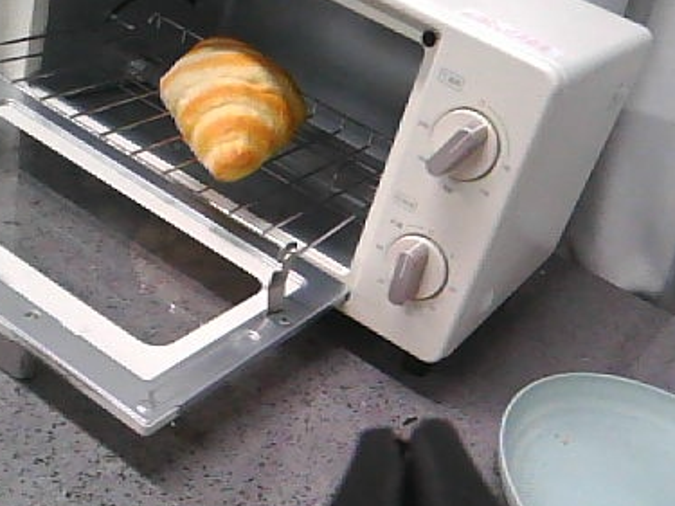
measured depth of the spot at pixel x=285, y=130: 20.5 inches
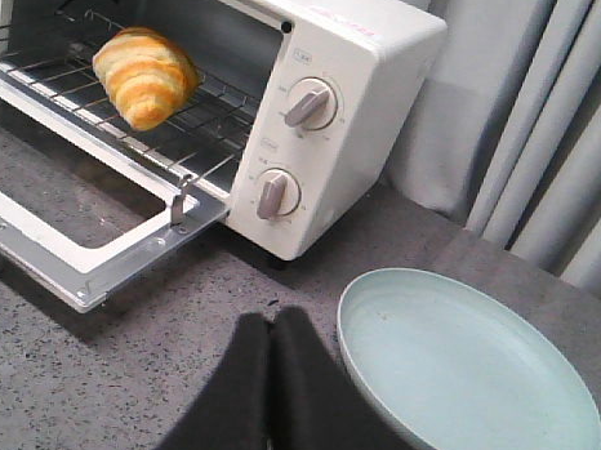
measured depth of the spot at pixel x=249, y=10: 17.4 inches
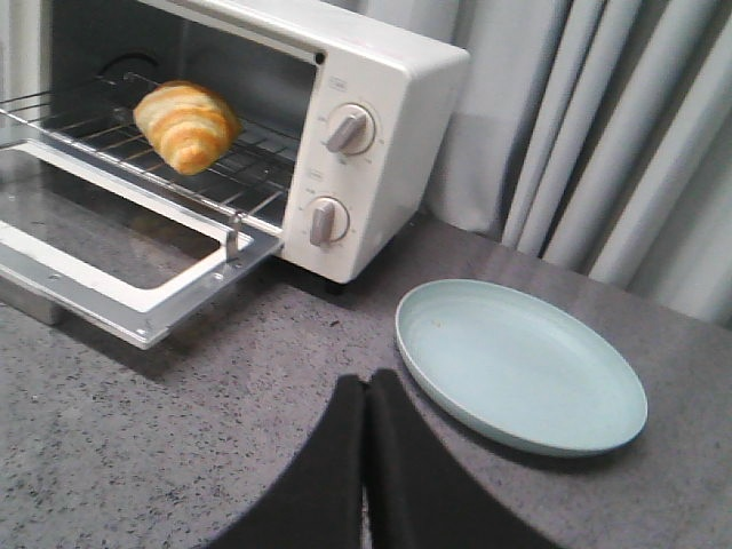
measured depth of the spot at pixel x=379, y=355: 16.9 inches
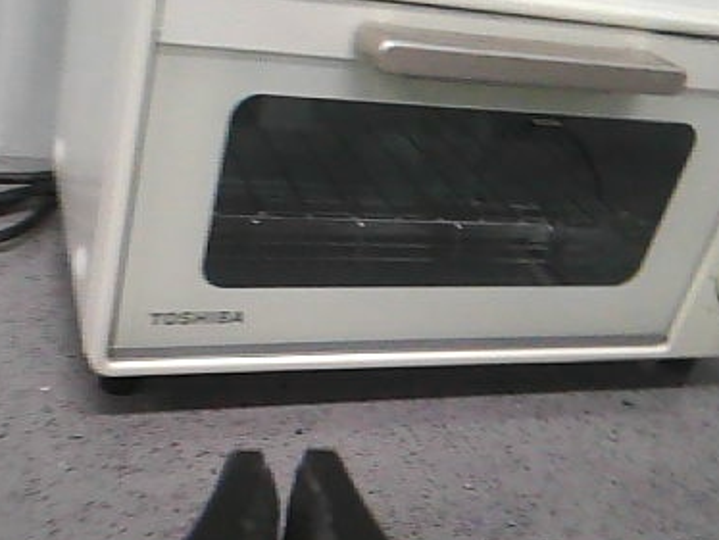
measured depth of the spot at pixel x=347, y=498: 3.9 inches
